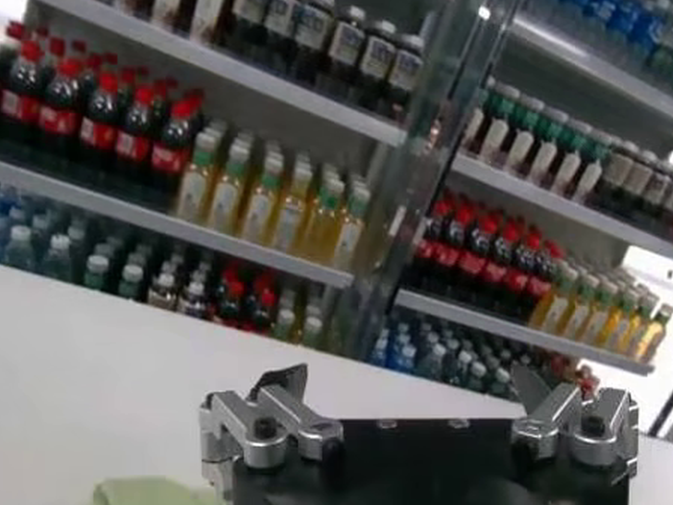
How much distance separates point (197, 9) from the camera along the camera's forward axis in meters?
1.034

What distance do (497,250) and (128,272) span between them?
0.886 metres

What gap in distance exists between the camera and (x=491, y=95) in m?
1.169

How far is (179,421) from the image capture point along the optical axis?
458 mm

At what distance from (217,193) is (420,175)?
44.6 centimetres

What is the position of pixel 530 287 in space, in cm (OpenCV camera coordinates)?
(52.4, 9.3, 129.4)

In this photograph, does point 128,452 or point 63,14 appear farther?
point 63,14

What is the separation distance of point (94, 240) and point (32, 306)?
75.2cm

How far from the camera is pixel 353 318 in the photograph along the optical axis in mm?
1165

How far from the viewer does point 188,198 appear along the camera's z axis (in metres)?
1.114

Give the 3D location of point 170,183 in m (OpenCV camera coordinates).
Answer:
(-0.356, -0.150, 1.112)

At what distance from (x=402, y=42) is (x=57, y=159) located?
775mm

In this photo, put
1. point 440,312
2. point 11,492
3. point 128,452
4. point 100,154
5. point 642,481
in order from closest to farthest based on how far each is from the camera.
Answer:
point 11,492 < point 128,452 < point 642,481 < point 100,154 < point 440,312

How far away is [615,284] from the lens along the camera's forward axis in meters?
1.363

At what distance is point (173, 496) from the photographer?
1.176 feet

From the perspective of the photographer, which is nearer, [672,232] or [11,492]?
[11,492]

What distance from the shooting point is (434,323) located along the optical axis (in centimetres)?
147.9

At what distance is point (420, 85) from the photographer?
1104 mm

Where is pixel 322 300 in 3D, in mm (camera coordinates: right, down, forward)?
(-37, 144, 1498)

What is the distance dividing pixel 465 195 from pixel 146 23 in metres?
0.947

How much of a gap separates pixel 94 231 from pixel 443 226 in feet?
2.800

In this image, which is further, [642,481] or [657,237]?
[657,237]

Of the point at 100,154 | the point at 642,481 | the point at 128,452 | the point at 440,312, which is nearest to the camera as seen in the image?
the point at 128,452
